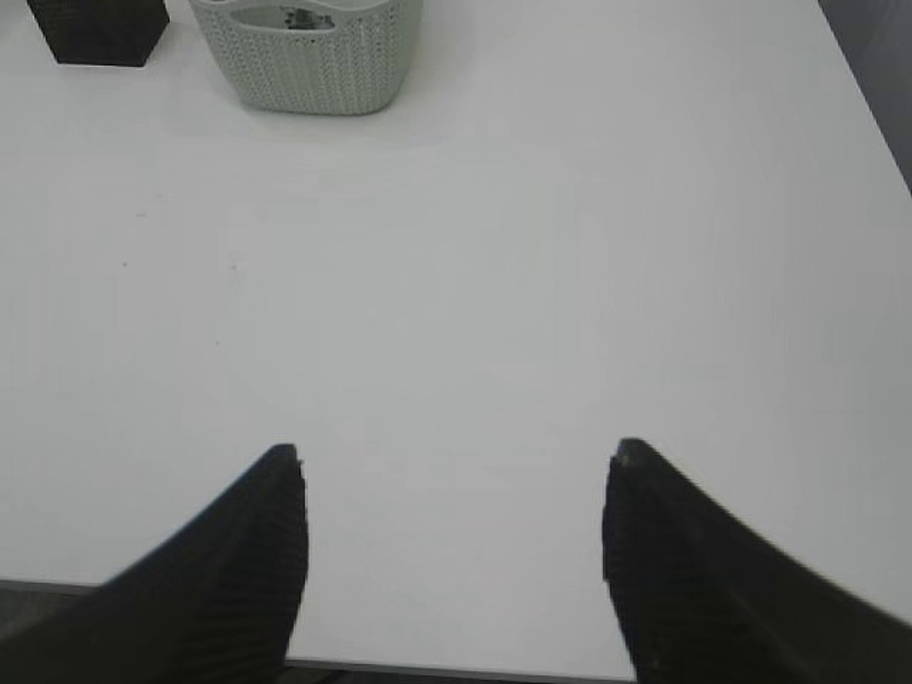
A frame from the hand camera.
The approach depth from the fingertips to the basket at column 292, row 56 is about 41 centimetres.
In the end effector frame, the vertical misalignment between the approach axis and the basket at column 292, row 56 is 4 centimetres up.
Horizontally, the basket at column 292, row 56 is offset from the gripper to the left.
